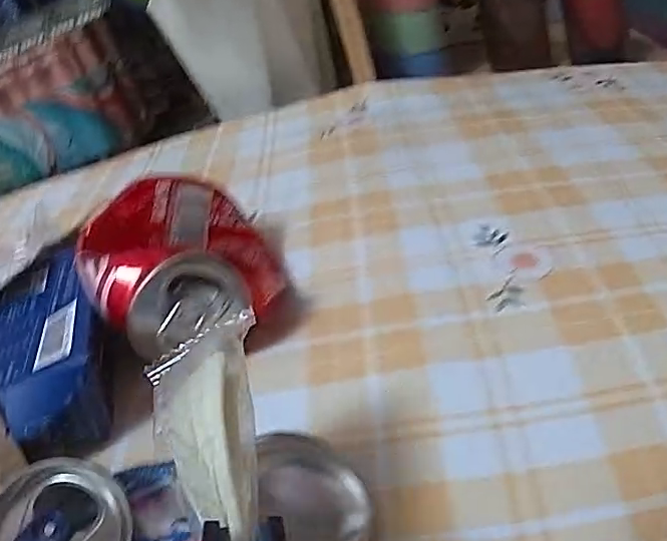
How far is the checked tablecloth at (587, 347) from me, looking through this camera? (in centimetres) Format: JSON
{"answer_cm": 22.8}
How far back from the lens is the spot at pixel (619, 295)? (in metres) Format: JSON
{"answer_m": 0.249}
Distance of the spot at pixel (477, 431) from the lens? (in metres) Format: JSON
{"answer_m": 0.207}
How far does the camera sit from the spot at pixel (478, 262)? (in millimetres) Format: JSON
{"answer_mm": 288}
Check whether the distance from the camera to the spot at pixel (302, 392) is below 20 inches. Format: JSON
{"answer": true}
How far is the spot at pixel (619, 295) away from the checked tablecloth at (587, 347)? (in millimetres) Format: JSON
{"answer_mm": 38}
